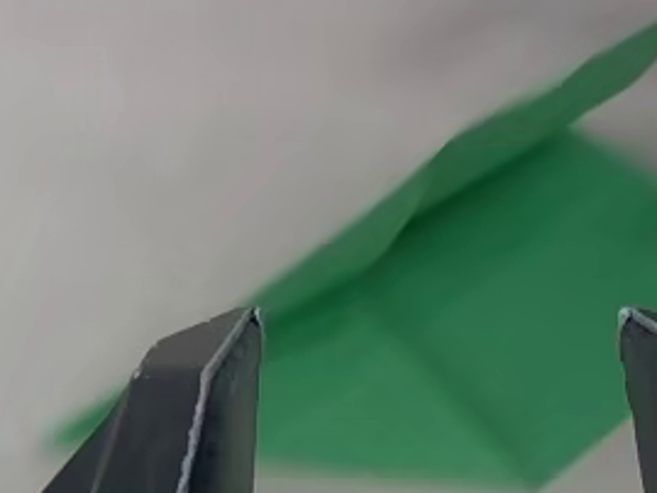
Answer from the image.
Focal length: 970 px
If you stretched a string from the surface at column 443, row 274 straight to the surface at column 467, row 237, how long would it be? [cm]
1.2 centimeters.

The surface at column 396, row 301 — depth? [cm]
22.5 centimeters.

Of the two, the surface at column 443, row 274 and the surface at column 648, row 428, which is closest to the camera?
The surface at column 648, row 428.

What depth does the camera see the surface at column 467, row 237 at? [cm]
23.3 centimeters.

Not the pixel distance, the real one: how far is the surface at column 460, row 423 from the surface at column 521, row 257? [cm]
4.6 centimeters.

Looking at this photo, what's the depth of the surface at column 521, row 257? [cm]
22.8 centimeters.

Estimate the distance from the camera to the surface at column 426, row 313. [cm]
22.2 centimeters.

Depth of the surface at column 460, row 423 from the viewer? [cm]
20.4 centimeters.

